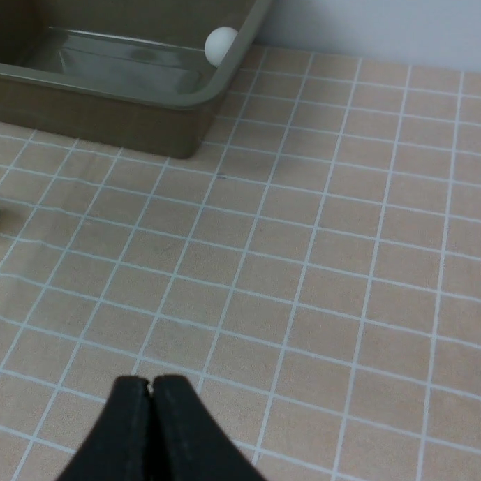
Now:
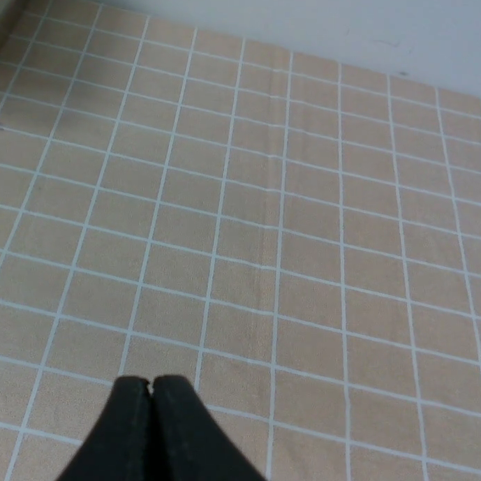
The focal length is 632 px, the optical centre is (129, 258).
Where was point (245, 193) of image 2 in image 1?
[470, 229]
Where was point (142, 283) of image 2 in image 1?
[365, 319]
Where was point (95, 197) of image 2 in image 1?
[314, 237]
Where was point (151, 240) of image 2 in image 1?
[372, 277]
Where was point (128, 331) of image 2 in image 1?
[353, 364]
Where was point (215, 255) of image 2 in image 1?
[440, 292]
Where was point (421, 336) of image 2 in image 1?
out of view
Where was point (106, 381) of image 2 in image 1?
[333, 411]
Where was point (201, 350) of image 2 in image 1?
[429, 386]
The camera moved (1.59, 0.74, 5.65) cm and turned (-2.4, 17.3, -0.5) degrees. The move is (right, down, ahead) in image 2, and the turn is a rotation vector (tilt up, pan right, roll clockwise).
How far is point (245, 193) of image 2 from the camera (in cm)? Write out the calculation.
Match in image 1: (470, 229)
Lens distortion: small
With the camera's turn undone = (470, 229) rotated by (2.4, -17.3, 0.5) degrees = (253, 208)
Disparity in y = 208 - 193 = 15 px
Pixels from centre = 208 - 258 = -50 px
Depth = (focal length * move down - pixels from centre * move ahead) / disparity = (632 * 0.74 - (-50) * 5.65) / 15 = (467.68 - (-282.5)) / 15 = 750.18 / 15 = 50.0 cm
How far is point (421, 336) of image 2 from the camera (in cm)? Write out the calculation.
Match in image 1: out of view, so can't triangulate
Depth ~ 44.0 cm
